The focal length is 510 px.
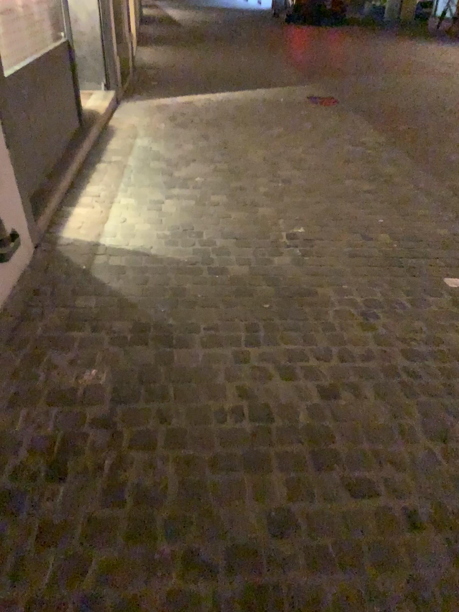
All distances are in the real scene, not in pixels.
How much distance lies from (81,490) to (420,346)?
1.46 m

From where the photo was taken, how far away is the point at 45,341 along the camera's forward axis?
80.6 inches

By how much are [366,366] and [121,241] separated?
1.54m

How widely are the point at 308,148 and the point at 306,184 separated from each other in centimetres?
98

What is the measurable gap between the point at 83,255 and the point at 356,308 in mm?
1428

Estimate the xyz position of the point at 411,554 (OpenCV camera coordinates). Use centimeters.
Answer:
(48, 67, 135)

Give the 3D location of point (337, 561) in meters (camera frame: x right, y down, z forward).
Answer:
(0.28, 0.68, 1.32)

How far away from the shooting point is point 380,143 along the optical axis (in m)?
4.97

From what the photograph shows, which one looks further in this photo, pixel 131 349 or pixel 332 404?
pixel 131 349

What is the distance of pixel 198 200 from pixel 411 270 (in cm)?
146

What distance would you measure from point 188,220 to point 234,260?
0.58 meters

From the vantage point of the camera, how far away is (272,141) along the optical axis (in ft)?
15.8

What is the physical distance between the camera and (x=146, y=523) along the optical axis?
138 centimetres

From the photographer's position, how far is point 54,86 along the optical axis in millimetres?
3754

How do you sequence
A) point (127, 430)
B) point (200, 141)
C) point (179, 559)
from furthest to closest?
1. point (200, 141)
2. point (127, 430)
3. point (179, 559)

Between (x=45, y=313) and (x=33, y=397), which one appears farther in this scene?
(x=45, y=313)

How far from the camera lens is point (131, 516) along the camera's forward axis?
140 cm

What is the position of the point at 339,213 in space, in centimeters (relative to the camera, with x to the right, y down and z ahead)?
(74, -58, 341)

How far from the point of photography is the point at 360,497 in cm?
150

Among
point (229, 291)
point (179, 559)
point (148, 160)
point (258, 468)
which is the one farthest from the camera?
point (148, 160)

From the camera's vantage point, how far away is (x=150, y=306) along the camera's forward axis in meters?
2.31

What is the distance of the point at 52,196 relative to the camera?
3.33 metres

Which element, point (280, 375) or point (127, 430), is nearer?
point (127, 430)
